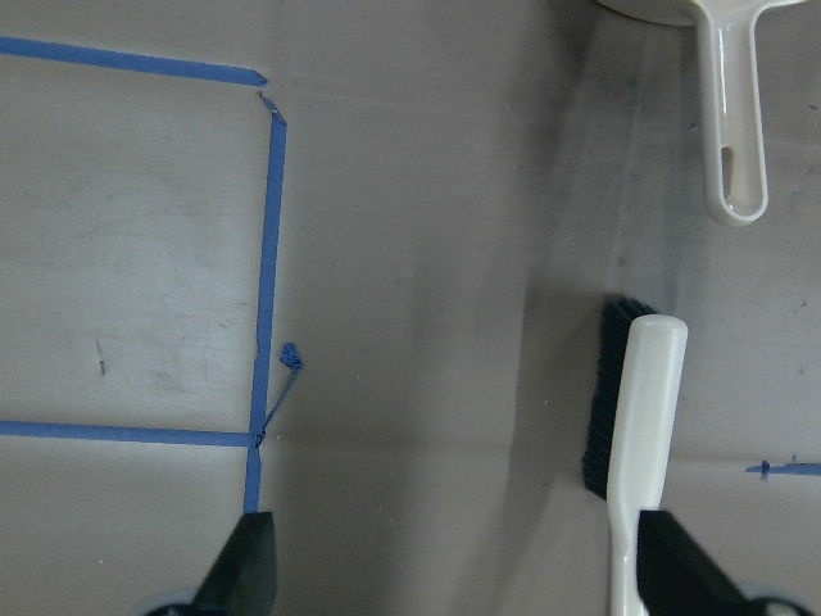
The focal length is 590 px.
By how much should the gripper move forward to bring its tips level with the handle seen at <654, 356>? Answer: Projected onto the approach axis, the distance from the fingertips to the handle seen at <654, 356> comes to 217 mm.
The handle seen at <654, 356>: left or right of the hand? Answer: The handle seen at <654, 356> is positioned to the gripper's right.
